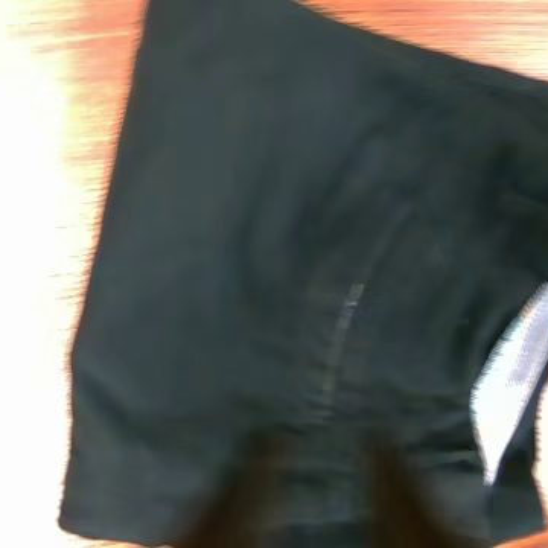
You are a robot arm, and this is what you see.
What is the fingertip distance to the black fabric at 361,191? Measure in centimetres. 19.0 cm
